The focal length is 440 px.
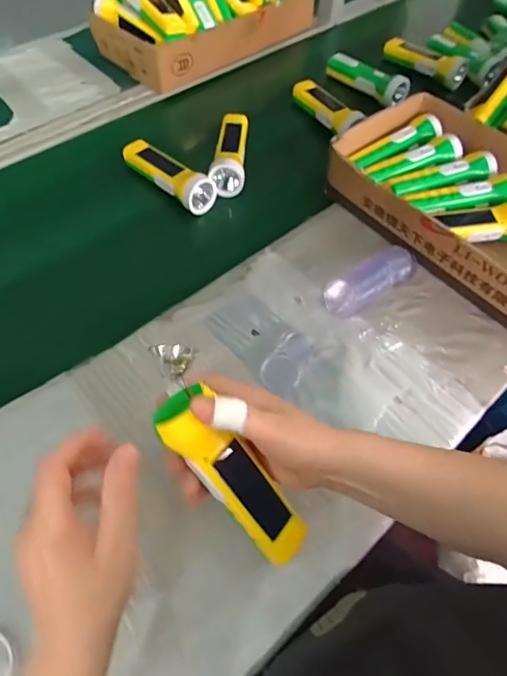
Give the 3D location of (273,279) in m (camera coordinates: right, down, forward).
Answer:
(0.026, -0.077, 0.579)

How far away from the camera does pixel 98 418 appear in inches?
18.38

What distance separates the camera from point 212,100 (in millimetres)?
898

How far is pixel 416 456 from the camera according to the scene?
0.351 metres

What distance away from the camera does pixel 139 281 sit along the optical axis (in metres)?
0.702

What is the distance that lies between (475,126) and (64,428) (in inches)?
27.33

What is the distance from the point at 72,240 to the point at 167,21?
15.50 inches

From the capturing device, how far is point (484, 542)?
352 millimetres

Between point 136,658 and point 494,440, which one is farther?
point 494,440

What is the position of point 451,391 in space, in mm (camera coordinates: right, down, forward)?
(226, 60, 503)

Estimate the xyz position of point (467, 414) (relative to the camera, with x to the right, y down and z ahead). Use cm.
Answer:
(23.7, 8.5, 48.8)

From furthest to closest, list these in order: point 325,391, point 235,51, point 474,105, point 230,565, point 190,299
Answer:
point 235,51, point 474,105, point 190,299, point 325,391, point 230,565

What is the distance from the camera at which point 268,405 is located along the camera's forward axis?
13.36 inches

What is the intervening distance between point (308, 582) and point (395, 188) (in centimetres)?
50.1

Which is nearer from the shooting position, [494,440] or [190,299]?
[190,299]

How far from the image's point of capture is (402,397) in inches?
19.42

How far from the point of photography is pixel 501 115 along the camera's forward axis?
2.109 ft

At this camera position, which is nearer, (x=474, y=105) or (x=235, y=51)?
(x=474, y=105)

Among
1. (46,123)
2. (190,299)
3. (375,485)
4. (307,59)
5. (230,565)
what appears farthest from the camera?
(307,59)

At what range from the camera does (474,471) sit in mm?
351

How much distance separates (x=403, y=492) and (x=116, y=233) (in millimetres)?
565

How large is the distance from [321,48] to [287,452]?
103.7cm

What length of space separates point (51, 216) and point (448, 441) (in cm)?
63.9
